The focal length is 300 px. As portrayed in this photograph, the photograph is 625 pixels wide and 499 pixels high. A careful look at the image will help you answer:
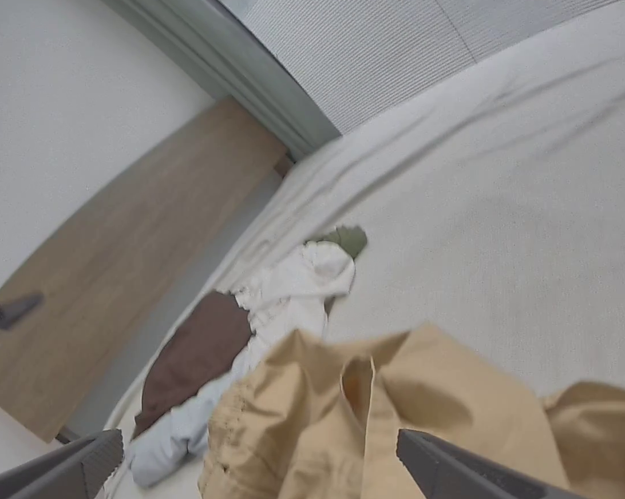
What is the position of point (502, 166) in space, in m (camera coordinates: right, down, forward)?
(0.273, -0.122, 0.394)

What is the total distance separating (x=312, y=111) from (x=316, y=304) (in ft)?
3.561

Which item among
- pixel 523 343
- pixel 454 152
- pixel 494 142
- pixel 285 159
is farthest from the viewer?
pixel 285 159

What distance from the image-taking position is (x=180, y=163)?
103.9 cm

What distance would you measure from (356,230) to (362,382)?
0.339 meters

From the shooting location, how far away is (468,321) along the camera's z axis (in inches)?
10.48

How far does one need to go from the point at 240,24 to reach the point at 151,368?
1.439 meters

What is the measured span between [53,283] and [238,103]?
3.661ft

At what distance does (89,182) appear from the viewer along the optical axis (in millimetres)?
835

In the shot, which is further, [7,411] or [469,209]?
[7,411]

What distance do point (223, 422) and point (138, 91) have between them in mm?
1360

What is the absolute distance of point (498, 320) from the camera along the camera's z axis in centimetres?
24.5

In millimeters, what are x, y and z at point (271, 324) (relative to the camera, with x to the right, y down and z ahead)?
(-58, 107, 412)

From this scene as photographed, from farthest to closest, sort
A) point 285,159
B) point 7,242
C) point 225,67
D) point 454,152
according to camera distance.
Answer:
point 285,159
point 225,67
point 7,242
point 454,152

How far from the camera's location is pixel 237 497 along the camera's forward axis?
168 millimetres

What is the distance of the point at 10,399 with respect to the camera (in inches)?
18.49

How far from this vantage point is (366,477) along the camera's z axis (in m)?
0.133

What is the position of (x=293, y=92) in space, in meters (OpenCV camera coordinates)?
(-0.064, -0.672, 1.212)

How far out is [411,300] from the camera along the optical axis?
1.106ft

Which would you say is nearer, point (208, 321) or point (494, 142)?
point (494, 142)

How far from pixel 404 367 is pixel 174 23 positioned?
152.0cm

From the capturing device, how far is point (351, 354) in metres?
0.249

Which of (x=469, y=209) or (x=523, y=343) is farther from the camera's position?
(x=469, y=209)
